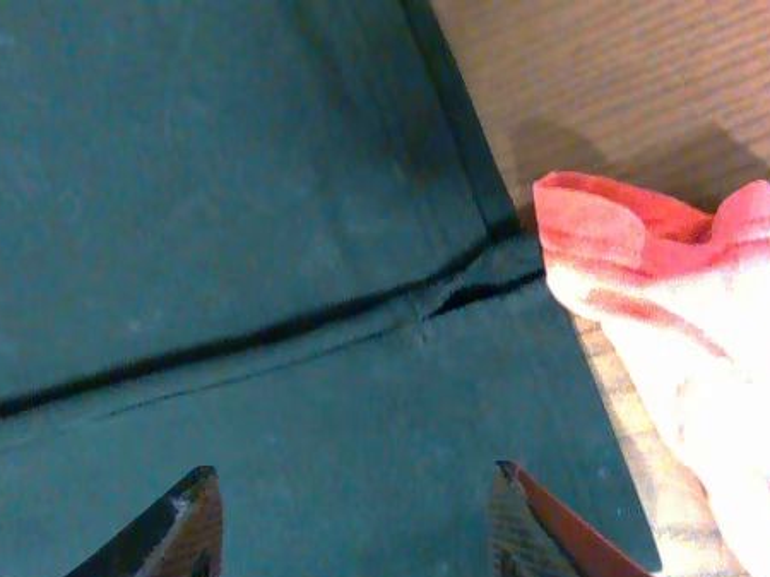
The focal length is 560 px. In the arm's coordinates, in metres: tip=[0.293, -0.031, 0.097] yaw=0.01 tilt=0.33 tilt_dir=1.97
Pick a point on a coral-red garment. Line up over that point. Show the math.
Coral-red garment: pixel (741, 298)
Spot straight below the gripper: (391, 365)
Error right in the image ≈ 0.098 m
Error up in the image ≈ 0.030 m
Image right, in the arm's axes = (cos(yaw), sin(yaw)) = (cos(0.01), sin(0.01)) = (1.000, 0.010)
Image up, in the arm's axes = (-sin(yaw), cos(yaw)) = (-0.010, 1.000)
Move = error right × image right + error up × image up = 0.098 × (1.000, 0.010) + 0.030 × (-0.010, 1.000) = (0.098, 0.031) m
Goal = tip + move = (0.293, -0.031) + (0.098, 0.031) = (0.391, 0.000) m
Distance to move = √(0.098² + 0.031²) = 0.103 m
Already lined up (within 0.02 m)? 0.103 ≥ 0.02, so no
